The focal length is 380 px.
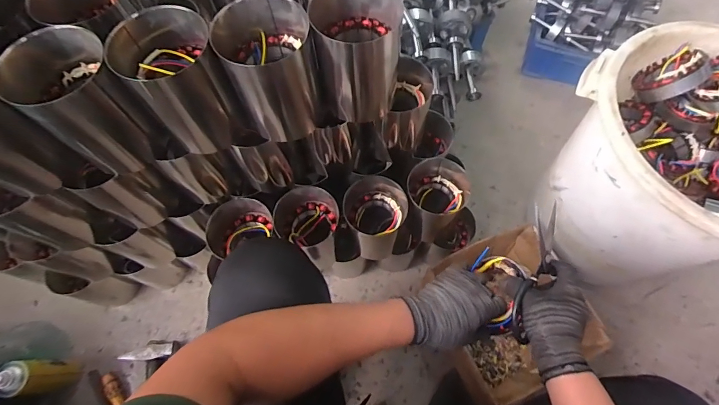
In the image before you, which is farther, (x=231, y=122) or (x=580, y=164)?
(x=580, y=164)

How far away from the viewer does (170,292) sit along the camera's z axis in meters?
0.953

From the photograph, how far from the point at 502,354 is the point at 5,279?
1.163m

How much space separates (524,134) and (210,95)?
91.2 cm

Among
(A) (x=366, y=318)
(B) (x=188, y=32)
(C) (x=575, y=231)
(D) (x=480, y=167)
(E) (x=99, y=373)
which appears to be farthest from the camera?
(D) (x=480, y=167)

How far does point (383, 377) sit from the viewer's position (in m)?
0.874

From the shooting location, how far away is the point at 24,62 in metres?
0.486

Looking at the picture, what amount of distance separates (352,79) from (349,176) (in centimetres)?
23.4

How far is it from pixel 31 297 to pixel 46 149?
59.8 centimetres

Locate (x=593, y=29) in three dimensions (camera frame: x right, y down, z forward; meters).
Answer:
(0.657, -0.484, 1.039)

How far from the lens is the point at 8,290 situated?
943 millimetres

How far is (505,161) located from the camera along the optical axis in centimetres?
108.1

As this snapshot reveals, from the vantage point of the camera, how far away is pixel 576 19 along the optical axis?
103.4 centimetres

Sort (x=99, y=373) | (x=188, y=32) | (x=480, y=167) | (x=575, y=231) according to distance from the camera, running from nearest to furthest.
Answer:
(x=188, y=32)
(x=575, y=231)
(x=99, y=373)
(x=480, y=167)

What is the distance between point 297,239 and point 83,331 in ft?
1.888

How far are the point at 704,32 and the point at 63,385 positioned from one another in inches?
57.33

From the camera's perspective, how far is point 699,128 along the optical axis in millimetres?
700

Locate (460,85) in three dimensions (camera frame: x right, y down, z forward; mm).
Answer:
(236, -270, 870)

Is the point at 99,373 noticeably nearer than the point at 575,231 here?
No

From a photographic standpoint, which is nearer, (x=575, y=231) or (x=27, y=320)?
(x=575, y=231)

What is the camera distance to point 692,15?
4.085 ft

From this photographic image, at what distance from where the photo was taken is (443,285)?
21.23 inches

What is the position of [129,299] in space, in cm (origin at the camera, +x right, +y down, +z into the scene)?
(-56.7, 24.0, 97.0)
